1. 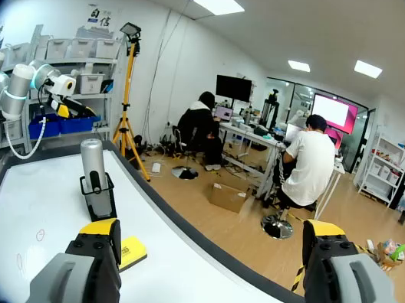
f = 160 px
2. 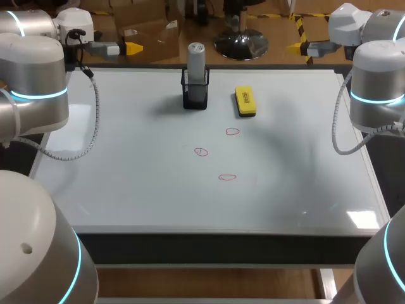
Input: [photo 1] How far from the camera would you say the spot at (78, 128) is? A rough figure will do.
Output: 5 feet
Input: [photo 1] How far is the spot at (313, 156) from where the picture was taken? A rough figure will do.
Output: 3 feet
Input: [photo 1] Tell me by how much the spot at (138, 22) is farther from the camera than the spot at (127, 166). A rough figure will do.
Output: 4 feet
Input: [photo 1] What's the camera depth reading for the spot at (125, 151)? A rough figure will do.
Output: 7 feet
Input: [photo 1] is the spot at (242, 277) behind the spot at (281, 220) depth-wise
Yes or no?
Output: no
